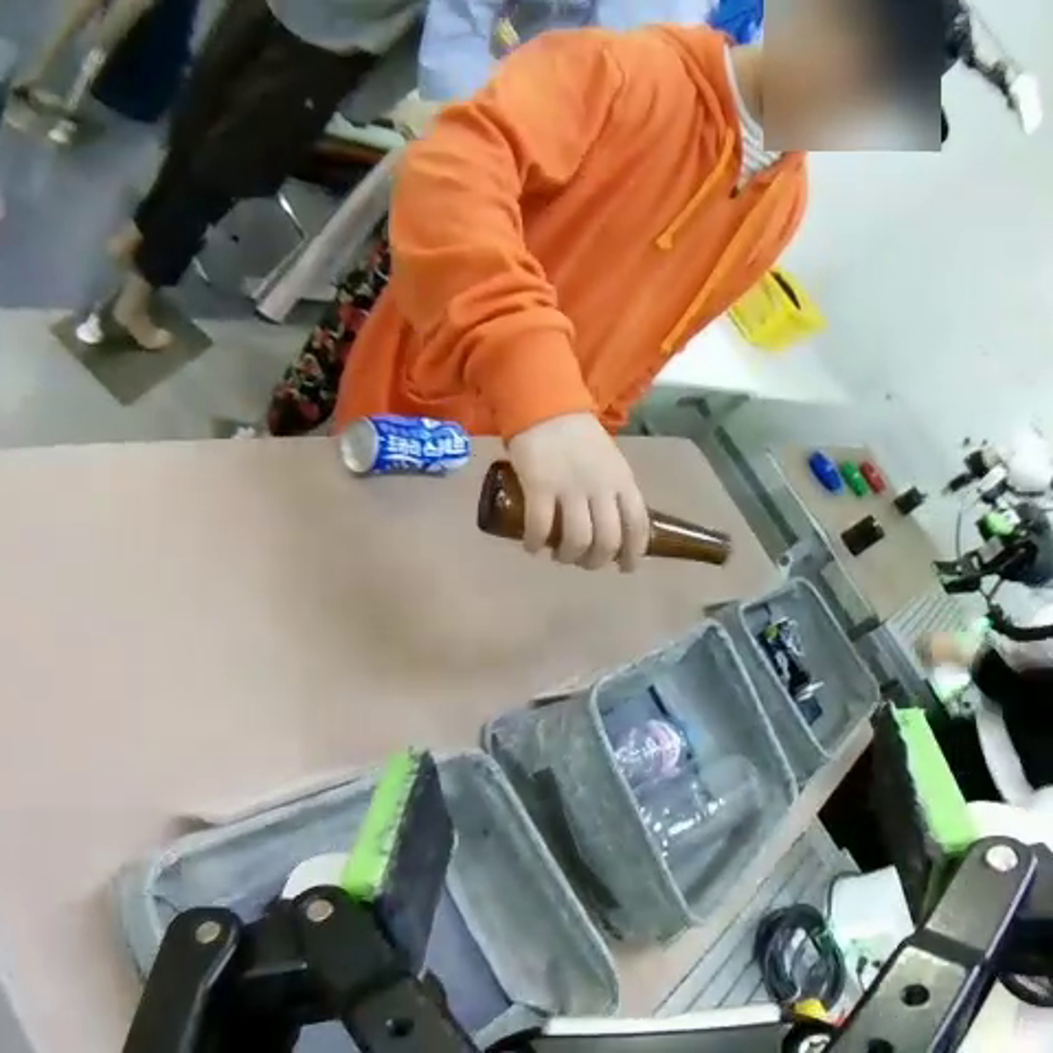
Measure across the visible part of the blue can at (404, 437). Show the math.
Real size ≈ 5.3 cm
Endpoints: (404, 417), (406, 471)
Apparent size = √((406 - 404)² + (471 - 417)²) = 54 px
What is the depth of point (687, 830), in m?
0.749
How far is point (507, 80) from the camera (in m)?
0.651
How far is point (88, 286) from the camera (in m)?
1.622
